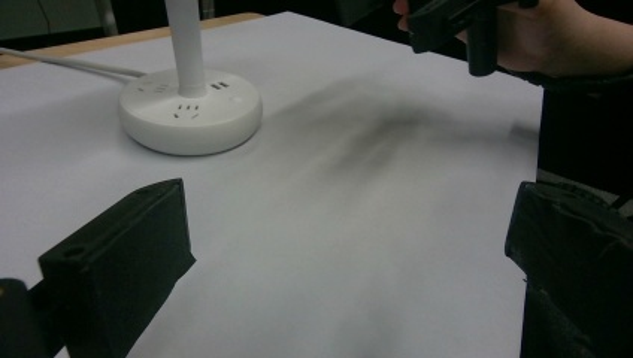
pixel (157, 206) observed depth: 3.0 inches
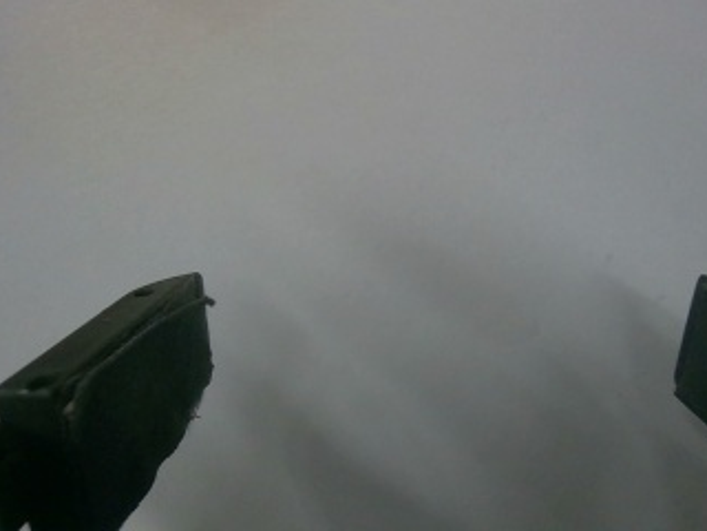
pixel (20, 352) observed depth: 5.4 inches
